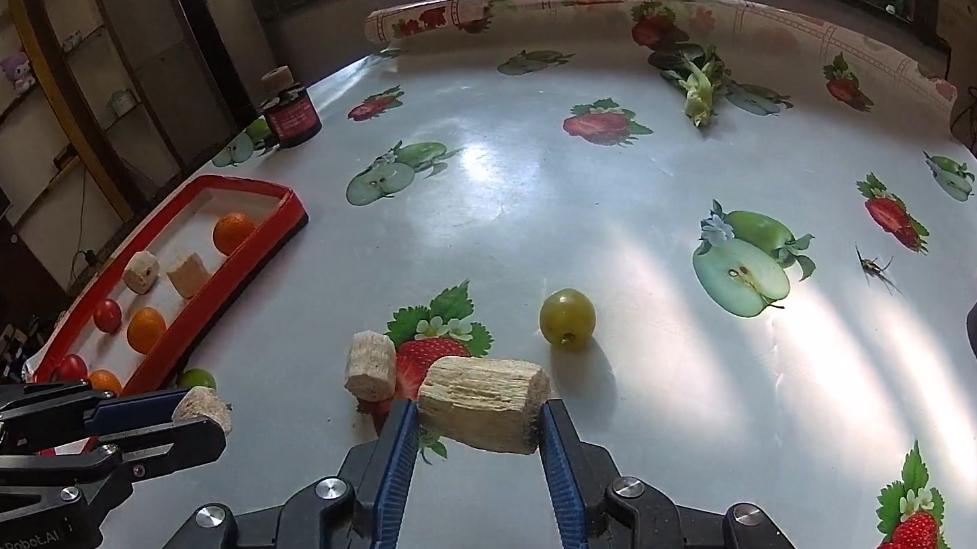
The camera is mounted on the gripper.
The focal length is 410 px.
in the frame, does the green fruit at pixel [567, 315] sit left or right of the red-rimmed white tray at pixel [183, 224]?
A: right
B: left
A: right
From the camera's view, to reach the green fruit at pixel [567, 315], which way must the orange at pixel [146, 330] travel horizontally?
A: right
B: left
A: right
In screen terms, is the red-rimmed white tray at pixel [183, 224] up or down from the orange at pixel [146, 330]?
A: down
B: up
B: up
